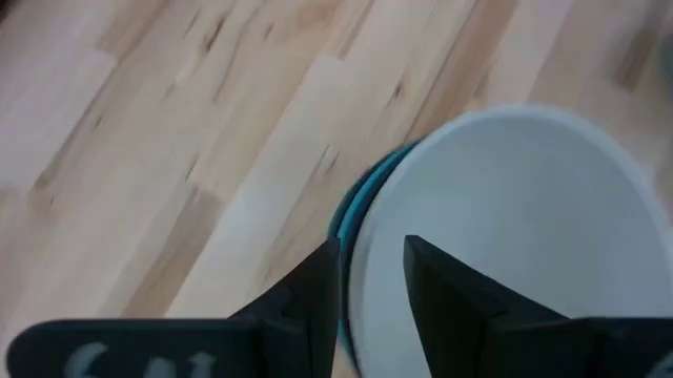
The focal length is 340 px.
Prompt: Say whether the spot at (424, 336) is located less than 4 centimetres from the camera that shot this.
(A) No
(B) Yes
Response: A

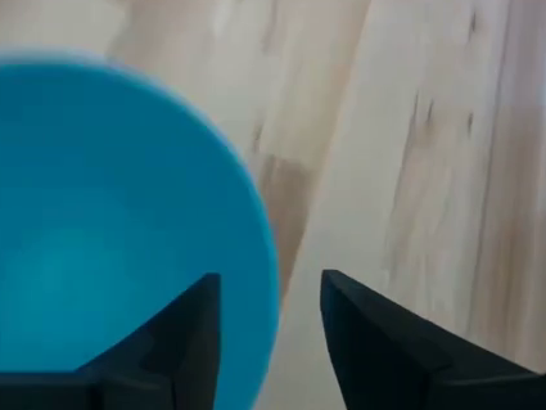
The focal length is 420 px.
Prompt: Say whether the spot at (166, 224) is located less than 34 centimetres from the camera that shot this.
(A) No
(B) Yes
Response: B

